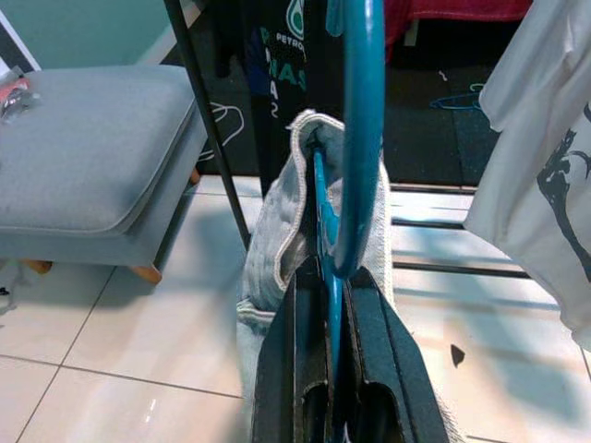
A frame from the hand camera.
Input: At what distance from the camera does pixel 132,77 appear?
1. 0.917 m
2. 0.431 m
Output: 1
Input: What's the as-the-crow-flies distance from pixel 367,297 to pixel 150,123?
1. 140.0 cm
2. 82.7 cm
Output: 2
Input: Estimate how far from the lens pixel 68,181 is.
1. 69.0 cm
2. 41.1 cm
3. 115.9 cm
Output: 1
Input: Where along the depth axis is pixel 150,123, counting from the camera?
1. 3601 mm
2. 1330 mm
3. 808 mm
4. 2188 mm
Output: 3
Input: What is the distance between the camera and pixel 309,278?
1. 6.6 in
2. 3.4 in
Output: 2
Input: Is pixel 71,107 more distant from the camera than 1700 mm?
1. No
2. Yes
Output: 1
